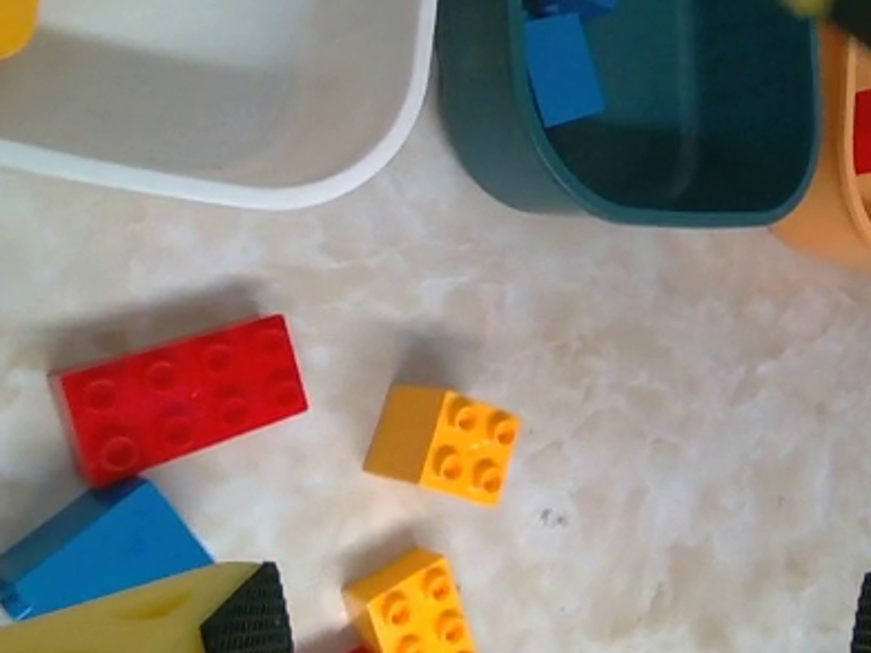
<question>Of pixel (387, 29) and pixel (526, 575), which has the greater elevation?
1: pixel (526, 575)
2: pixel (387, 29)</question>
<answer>2</answer>
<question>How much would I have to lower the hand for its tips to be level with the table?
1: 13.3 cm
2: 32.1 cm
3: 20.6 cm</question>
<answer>3</answer>
